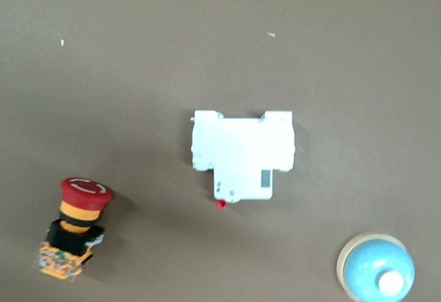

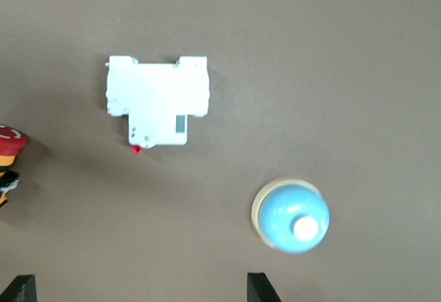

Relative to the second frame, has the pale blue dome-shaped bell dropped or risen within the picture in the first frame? Dropped
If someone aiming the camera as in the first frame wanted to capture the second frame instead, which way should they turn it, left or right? Right
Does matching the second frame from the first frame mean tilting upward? No
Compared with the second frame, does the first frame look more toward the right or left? Left
